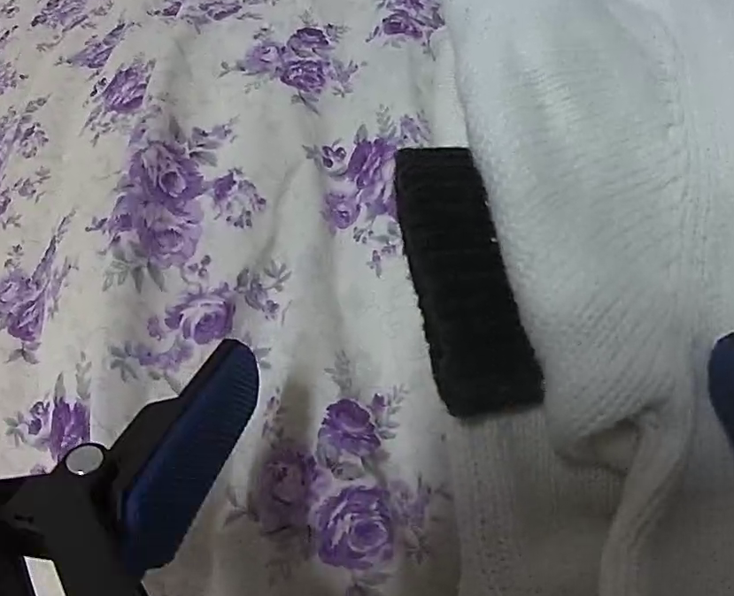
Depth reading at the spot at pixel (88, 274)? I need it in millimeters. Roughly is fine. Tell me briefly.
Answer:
That's 160 mm.
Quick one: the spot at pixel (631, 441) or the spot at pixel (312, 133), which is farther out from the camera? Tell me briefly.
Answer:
The spot at pixel (312, 133), by depth.
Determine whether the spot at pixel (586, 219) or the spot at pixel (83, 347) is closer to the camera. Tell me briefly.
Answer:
The spot at pixel (586, 219) is nearer the lens.
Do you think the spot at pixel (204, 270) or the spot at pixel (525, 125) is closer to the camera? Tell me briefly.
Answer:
The spot at pixel (525, 125) sits closer.
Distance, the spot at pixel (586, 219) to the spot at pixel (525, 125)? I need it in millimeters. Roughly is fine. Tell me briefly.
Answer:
Around 25 mm.
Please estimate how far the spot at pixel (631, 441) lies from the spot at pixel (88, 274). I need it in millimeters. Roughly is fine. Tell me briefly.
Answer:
Around 157 mm.
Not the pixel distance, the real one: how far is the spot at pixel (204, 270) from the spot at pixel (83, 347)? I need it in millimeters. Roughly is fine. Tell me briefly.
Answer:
Roughly 46 mm in a straight line.
